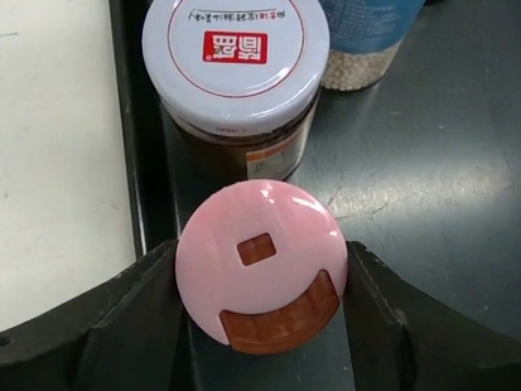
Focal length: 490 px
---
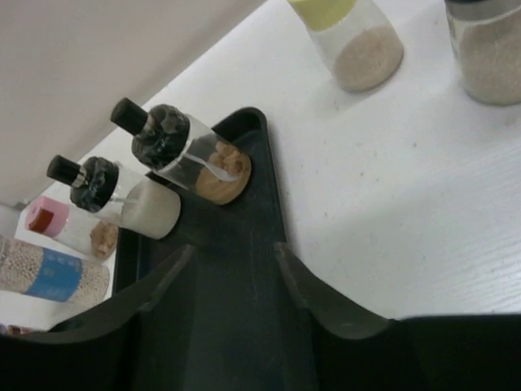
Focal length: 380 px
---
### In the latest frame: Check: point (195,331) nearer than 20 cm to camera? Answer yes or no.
No

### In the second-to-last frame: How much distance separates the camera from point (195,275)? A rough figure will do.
13 cm

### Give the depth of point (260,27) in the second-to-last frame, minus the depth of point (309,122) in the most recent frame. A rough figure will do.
-21 cm

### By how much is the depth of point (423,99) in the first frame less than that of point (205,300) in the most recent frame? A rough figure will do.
11 cm

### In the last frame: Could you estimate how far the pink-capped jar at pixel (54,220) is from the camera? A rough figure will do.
45 cm

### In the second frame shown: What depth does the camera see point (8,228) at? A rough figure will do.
87 cm

